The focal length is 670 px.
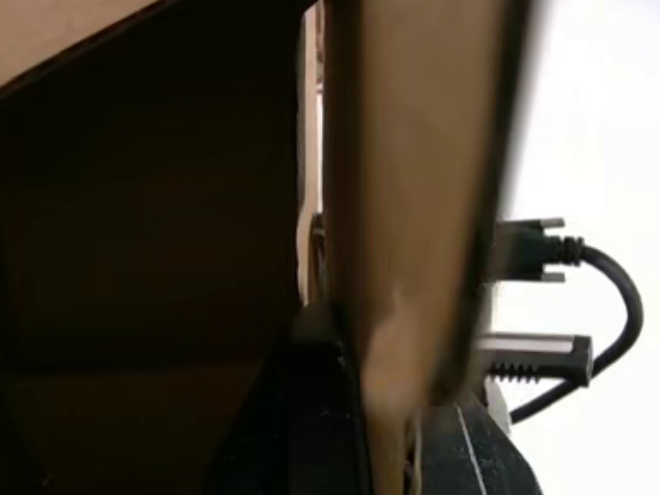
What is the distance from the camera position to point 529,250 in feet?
0.69

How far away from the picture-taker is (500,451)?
0.07 metres

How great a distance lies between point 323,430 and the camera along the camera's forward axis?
68 millimetres

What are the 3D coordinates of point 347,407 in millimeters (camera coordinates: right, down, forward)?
(2, 17, 70)

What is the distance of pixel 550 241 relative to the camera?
0.21 metres

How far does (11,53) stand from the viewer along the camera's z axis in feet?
0.17

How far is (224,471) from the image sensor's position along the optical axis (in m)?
0.06

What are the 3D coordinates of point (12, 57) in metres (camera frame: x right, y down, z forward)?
(-0.025, -0.015, 0.052)

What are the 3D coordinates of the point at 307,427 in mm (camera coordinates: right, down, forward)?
(-2, 18, 68)

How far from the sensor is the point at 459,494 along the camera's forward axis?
0.06 m

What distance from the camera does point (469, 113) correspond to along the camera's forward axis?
0.182 feet

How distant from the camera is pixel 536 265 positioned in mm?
211
